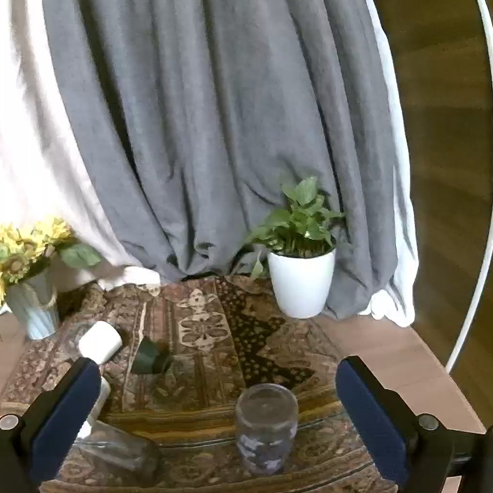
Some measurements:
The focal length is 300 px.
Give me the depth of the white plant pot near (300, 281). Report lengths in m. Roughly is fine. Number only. 0.55
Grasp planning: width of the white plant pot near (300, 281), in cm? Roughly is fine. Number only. 12
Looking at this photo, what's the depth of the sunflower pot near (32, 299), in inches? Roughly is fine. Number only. 22
